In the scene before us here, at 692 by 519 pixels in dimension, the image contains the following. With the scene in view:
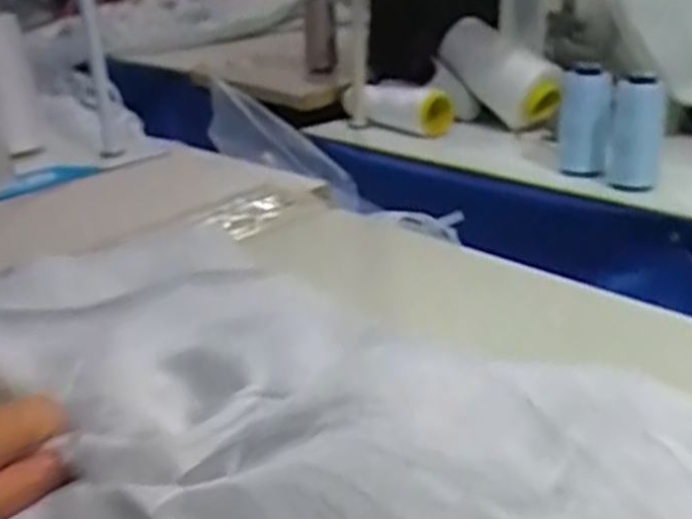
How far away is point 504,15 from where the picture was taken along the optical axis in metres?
1.09

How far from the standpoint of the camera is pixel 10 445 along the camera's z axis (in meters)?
0.39

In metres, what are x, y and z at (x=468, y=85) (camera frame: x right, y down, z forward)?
(0.161, -0.228, 1.054)

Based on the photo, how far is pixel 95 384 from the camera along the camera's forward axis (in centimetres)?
43.1

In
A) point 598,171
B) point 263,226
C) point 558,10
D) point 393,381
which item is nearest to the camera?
point 393,381

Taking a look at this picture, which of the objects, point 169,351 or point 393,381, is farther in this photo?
point 169,351

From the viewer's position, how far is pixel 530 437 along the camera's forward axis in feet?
0.95

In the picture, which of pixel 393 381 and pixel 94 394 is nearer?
pixel 393 381

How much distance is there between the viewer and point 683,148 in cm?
97.6

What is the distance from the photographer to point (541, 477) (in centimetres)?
27.8

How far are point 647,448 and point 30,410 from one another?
0.931ft

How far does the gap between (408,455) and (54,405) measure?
0.654ft

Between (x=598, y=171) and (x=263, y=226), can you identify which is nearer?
(x=263, y=226)

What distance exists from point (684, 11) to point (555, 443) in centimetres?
76.7

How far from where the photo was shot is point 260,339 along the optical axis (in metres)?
0.49

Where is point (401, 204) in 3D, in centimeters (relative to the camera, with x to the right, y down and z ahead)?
(6.3, -6.2, 92.1)

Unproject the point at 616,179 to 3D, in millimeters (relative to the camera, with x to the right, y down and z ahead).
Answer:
(273, -81, 809)

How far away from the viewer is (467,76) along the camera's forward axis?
106.0 cm

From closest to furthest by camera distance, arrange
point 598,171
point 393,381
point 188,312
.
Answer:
1. point 393,381
2. point 188,312
3. point 598,171

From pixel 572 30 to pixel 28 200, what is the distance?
688 mm

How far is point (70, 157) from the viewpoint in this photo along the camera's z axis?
95.5 cm

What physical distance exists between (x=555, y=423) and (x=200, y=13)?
146.8 centimetres

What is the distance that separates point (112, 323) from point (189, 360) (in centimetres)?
6.1
